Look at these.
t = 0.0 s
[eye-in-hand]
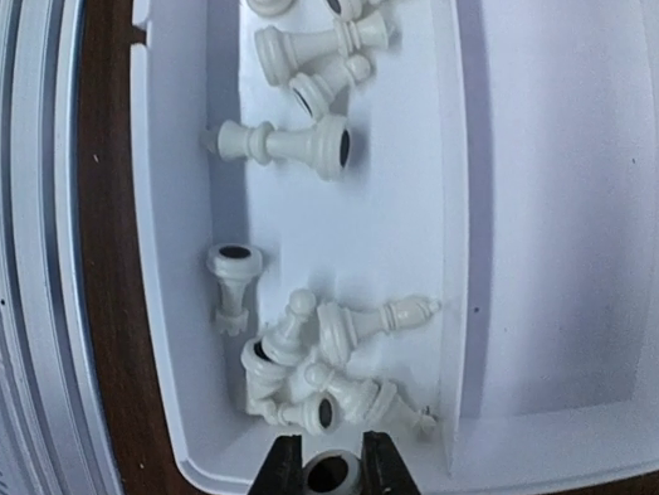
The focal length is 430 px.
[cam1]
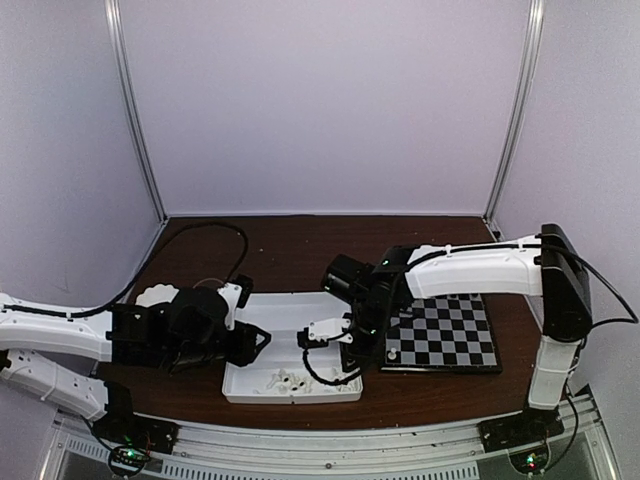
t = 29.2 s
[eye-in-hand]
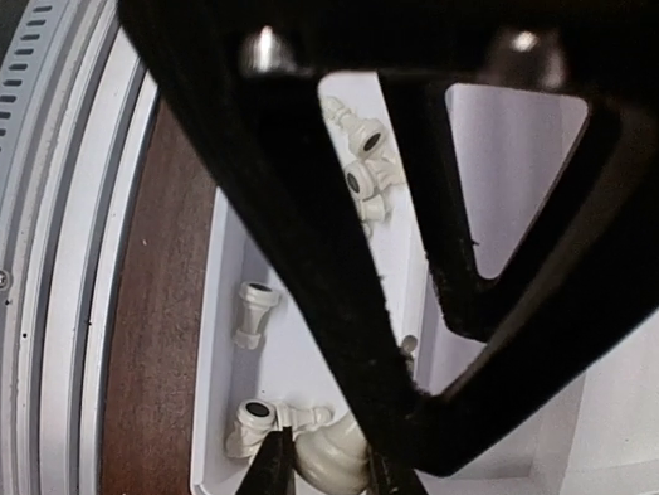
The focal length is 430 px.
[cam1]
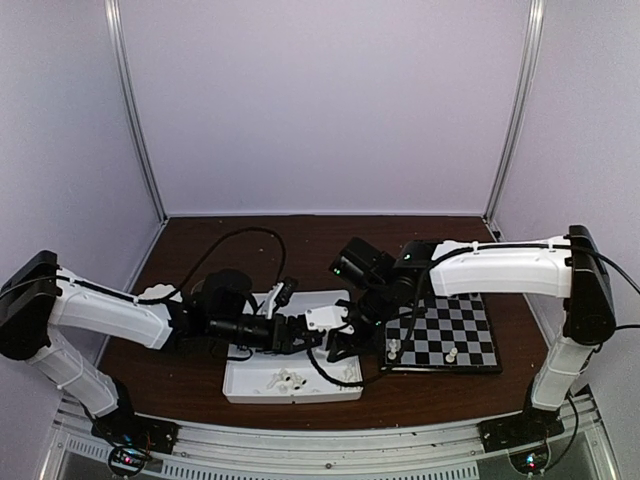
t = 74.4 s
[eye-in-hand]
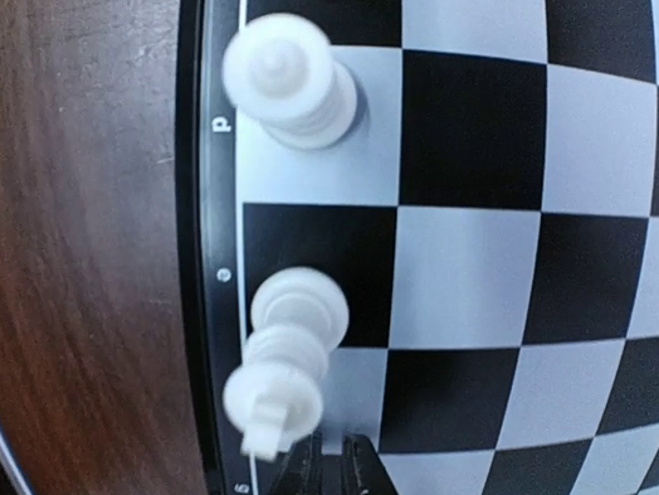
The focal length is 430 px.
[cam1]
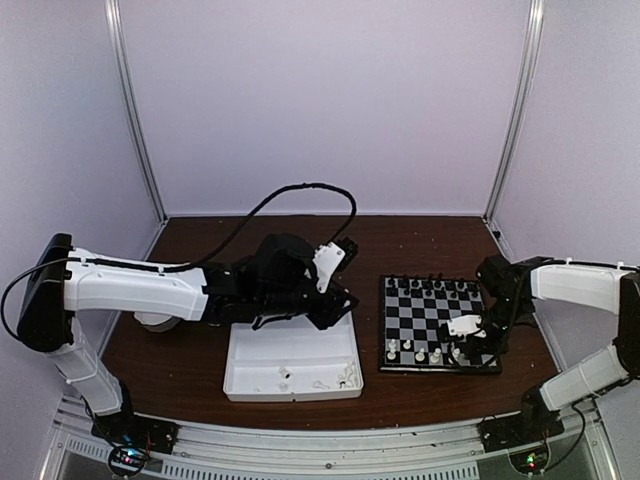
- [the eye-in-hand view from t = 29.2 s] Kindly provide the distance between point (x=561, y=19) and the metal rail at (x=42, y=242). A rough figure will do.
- 0.25 m
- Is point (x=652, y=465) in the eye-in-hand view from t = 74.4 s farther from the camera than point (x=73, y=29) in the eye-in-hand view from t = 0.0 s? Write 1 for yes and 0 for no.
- 0
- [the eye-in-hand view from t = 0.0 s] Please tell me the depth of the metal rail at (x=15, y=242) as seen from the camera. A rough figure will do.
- 0.16 m
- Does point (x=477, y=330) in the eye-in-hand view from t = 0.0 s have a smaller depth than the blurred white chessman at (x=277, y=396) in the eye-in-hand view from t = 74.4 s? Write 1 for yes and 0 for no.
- 0
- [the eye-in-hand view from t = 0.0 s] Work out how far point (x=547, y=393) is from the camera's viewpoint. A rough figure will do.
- 0.14 m
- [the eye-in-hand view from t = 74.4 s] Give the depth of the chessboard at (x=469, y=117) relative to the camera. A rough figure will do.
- 0.08 m
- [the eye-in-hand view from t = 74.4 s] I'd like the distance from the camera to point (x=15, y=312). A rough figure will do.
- 0.11 m
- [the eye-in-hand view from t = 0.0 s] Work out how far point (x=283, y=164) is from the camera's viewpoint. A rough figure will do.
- 0.13 m
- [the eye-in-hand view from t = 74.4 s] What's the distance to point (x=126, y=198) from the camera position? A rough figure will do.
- 0.10 m
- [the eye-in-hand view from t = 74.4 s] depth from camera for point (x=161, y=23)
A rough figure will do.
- 0.09 m
